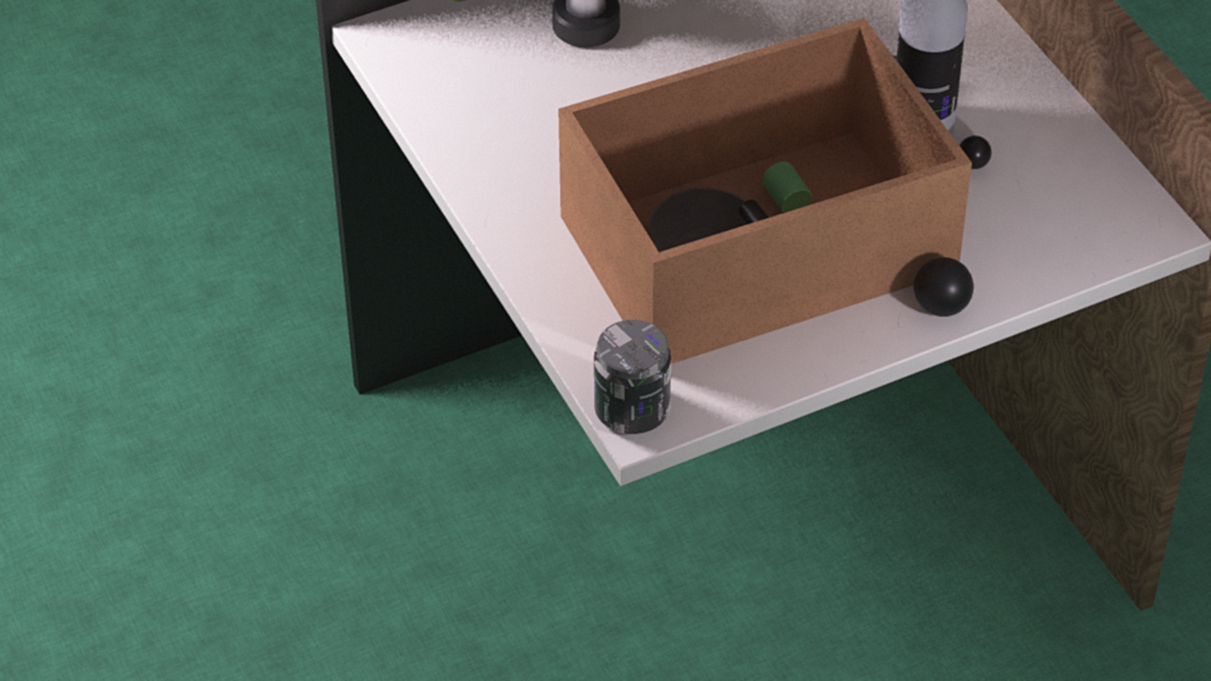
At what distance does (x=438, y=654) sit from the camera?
3855mm

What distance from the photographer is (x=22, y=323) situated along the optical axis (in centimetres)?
425.3

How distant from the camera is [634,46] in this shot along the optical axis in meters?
3.632

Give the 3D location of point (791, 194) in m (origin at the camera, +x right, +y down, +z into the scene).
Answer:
(0.212, -0.167, 3.401)

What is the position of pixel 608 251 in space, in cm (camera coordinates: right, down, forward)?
(0.4, -9.9, 329.2)

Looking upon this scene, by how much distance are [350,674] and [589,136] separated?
0.877 meters

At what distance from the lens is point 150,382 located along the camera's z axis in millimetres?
4175

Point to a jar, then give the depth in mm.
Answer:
[632, 376], 3140 mm

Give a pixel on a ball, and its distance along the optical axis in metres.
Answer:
(943, 287), 3.277 metres

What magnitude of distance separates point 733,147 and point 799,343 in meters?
0.284

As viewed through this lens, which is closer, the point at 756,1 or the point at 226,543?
the point at 756,1

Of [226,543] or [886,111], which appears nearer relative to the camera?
[886,111]

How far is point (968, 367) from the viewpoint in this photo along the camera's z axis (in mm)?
4137

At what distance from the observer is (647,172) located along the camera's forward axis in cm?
342.5

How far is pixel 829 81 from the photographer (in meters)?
3.444

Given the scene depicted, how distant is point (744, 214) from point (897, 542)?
783mm

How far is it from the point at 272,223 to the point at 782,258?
4.408 feet

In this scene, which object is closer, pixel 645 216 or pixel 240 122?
pixel 645 216

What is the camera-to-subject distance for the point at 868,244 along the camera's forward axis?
3.275m
